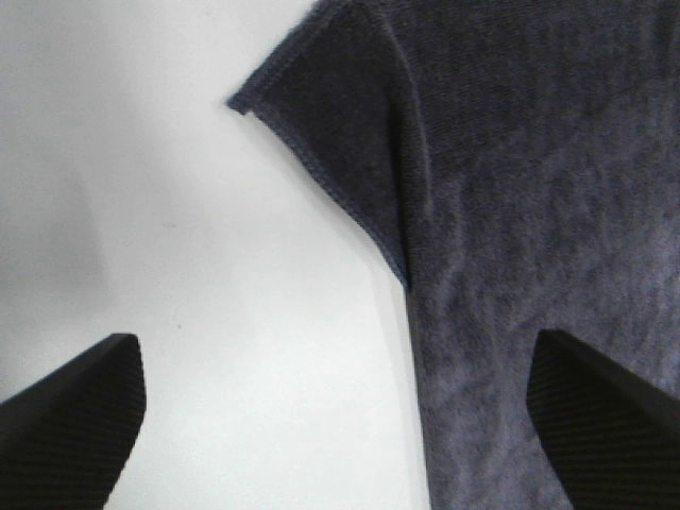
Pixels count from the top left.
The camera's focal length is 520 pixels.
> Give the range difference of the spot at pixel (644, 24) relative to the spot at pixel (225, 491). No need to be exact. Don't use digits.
nine centimetres
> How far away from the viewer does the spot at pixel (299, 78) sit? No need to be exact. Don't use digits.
seventeen centimetres
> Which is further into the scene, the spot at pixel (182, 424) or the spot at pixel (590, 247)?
the spot at pixel (590, 247)
